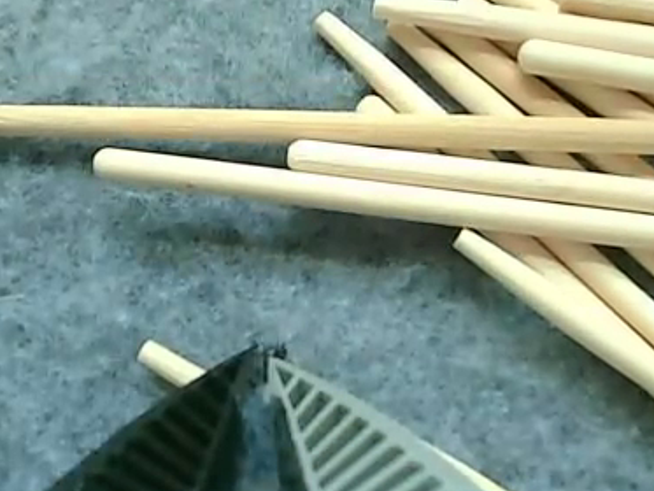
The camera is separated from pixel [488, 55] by 14 centimeters.
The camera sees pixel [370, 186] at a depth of 13 centimeters.
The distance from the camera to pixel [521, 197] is 13 centimeters.
